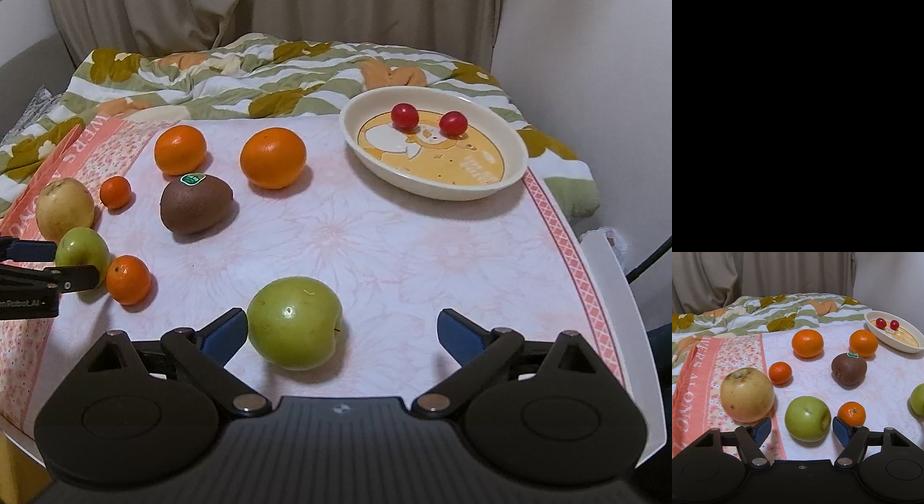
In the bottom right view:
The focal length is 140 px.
**Work out how far the small mandarin located at (852, 413) is from the camera's viewpoint.**
6.2 inches

**Say whether the green apple located at (807, 418) sits closer to the lens than the cloth-covered table located at (889, 376) does. Write 1 for yes and 0 for no.**
1

**What distance is the yellow apple located at (746, 394) from the camera at?**
6.0 inches

**Which is further into the scene, point (786, 315) or point (913, 370)?**
Point (786, 315)

**What's the camera depth reading for the pink floral towel located at (705, 372)?**
10.1 inches

**Depth-wise, point (832, 329) or point (910, 296): which comes first?**
Point (832, 329)

